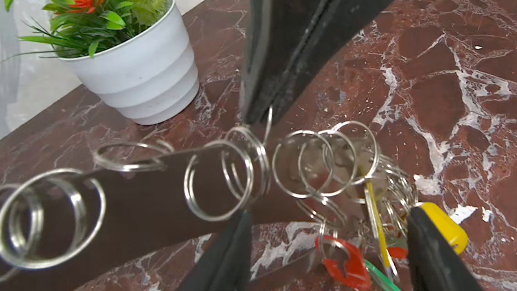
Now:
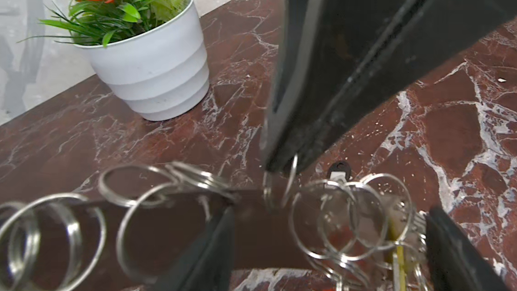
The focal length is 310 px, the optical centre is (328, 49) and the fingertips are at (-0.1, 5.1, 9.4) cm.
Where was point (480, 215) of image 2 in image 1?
[468, 171]
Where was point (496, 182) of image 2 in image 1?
[479, 140]
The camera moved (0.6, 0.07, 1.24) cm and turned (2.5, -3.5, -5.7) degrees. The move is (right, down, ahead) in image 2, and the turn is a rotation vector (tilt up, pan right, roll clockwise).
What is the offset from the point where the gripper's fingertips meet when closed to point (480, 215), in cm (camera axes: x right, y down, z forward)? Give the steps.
Same point in image 1: (468, 171)
Lens distortion: small
Without the rotation = (468, 171) rotated by (-2.5, 3.5, 5.7) degrees = (480, 206)
Shift in y = 206 − 215 = -9 px, too small to triangulate
Estimated depth ≈ 24.0 cm
Right of the camera ≈ 11.8 cm
Down from the camera ≈ 12.0 cm
Offset = (right, down, depth) − fingertips = (11.8, 12.0, 24.0) − (-0.1, 5.1, 9.4) = (11.9, 6.9, 14.6) cm
Between the fingers? no
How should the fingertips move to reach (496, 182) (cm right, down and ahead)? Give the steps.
Same point in image 1: (479, 140)
Lens distortion: small
Without the rotation = (479, 140) rotated by (-2.5, 3.5, 5.7) degrees = (495, 174)
Shift in y = 174 − 182 = -8 px, too small to triangulate
Estimated depth ≈ 25.9 cm
Right of the camera ≈ 14.0 cm
Down from the camera ≈ 10.4 cm
Offset = (right, down, depth) − fingertips = (14.0, 10.4, 25.9) − (-0.1, 5.1, 9.4) = (14.1, 5.3, 16.5) cm
Between the fingers? no
